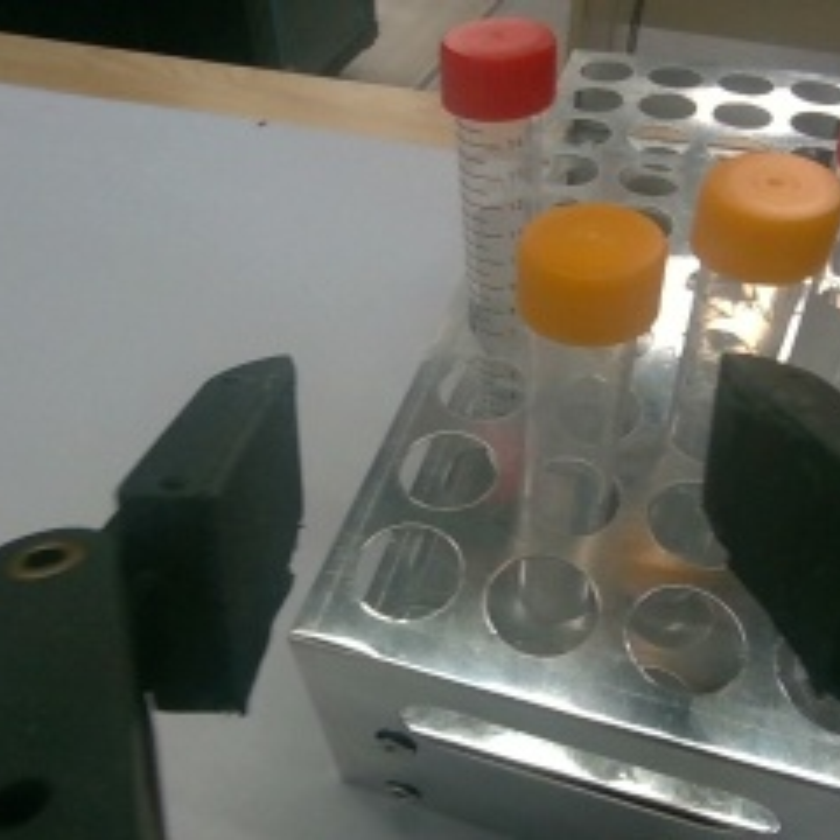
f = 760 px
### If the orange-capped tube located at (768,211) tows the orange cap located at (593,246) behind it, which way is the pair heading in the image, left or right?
right

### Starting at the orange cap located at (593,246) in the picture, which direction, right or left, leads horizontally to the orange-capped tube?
right

